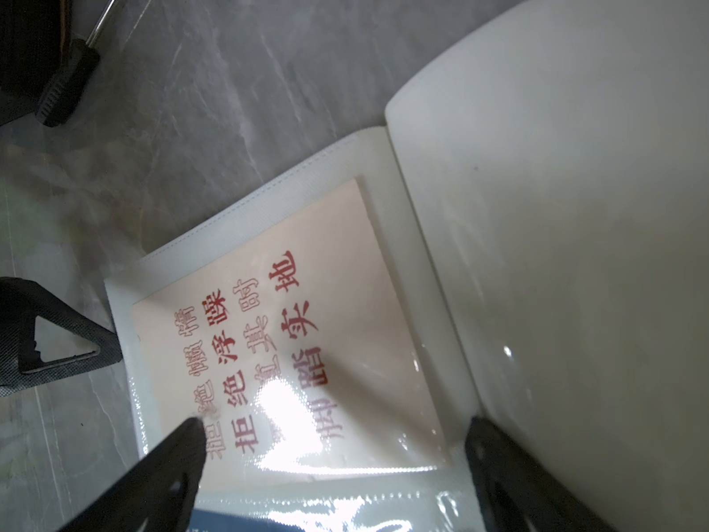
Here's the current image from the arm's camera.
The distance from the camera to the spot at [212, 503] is 12 cm.
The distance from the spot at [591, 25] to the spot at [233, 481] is 17 cm.
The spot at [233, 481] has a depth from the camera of 12 cm.
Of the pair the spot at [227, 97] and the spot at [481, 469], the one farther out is the spot at [227, 97].
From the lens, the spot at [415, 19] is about 9 cm away.
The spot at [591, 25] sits 7 cm from the camera.
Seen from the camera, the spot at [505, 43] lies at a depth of 8 cm.
